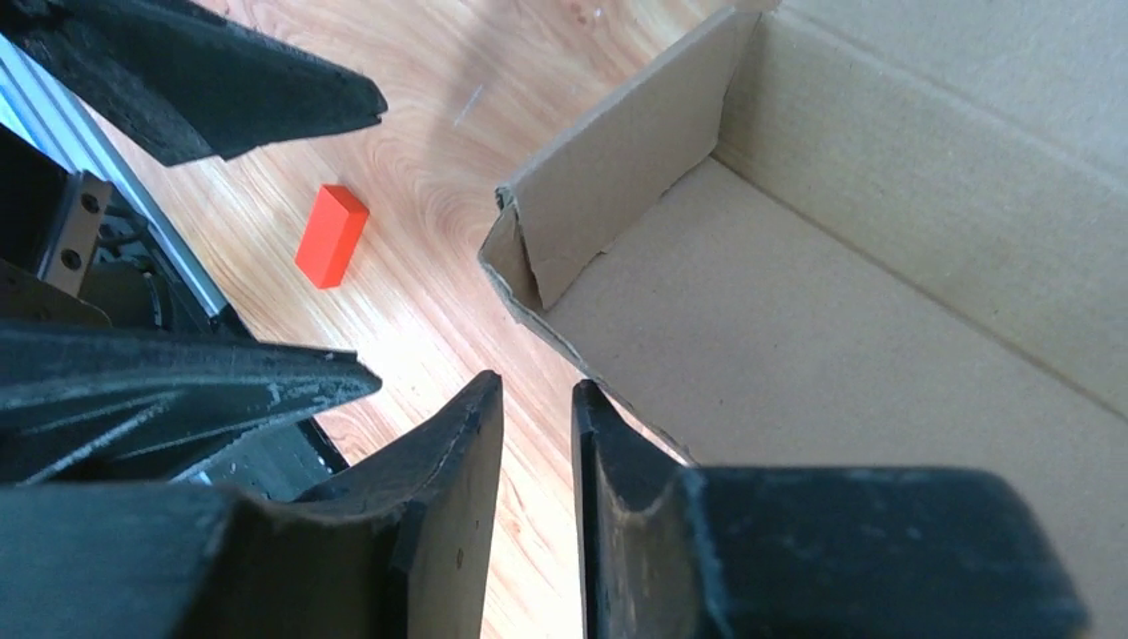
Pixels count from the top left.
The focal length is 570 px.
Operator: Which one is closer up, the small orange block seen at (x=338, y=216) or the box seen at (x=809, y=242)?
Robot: The box
